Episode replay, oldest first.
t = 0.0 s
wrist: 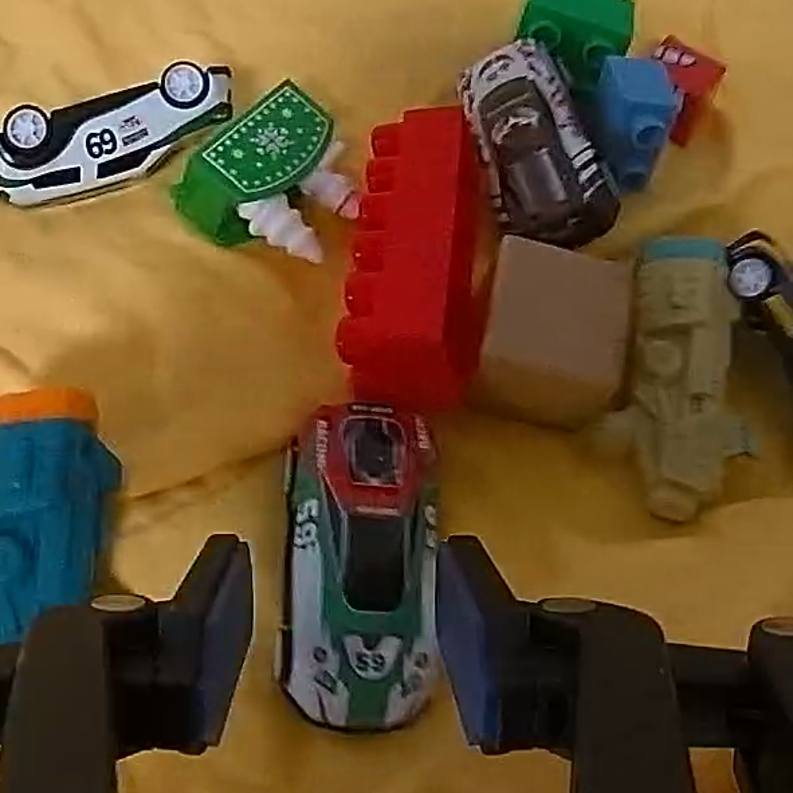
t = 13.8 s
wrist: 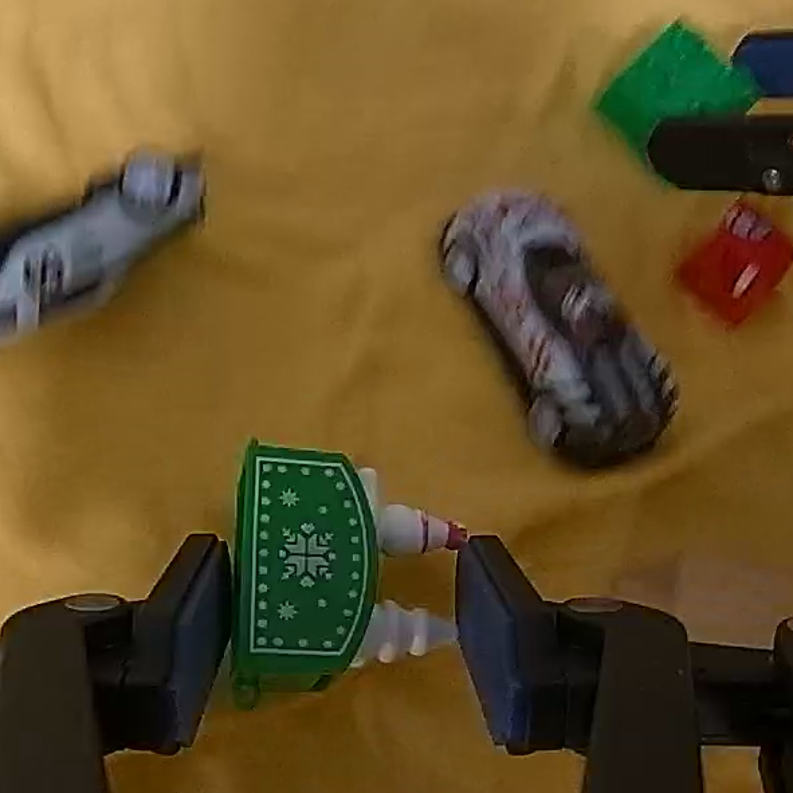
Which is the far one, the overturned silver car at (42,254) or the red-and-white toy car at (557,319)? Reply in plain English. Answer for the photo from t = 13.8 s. Between the overturned silver car at (42,254) and the red-and-white toy car at (557,319), the greater distance from the camera belongs to the red-and-white toy car.
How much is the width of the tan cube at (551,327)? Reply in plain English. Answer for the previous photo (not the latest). From the image, the width of the tan cube at (551,327) is estimated at 0.030 m.
